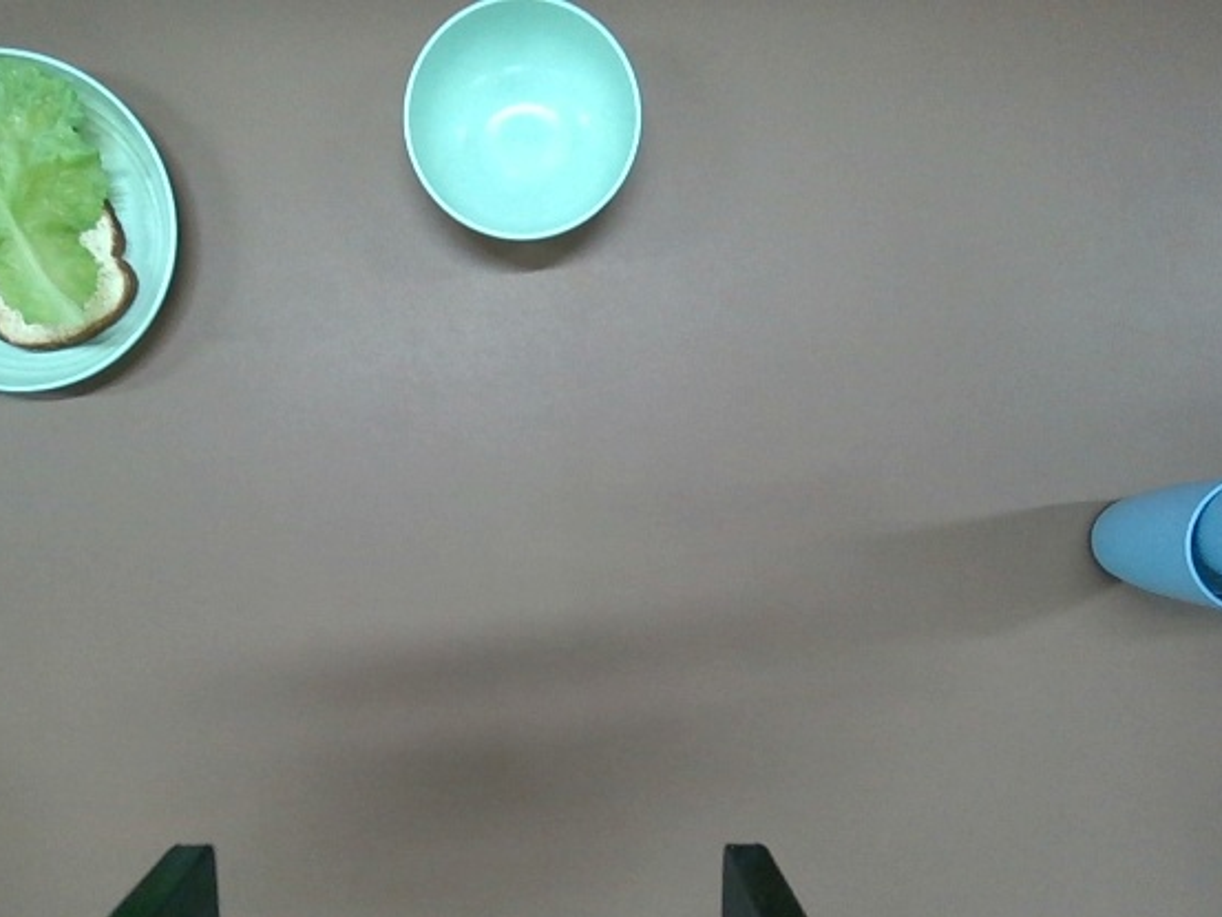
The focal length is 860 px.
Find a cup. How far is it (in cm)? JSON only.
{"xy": [1161, 540], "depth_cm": 50.2}
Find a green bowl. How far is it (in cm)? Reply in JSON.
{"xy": [522, 116], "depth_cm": 52.9}
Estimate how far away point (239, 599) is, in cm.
56.5
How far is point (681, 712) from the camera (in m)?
0.580
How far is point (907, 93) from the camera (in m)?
0.541
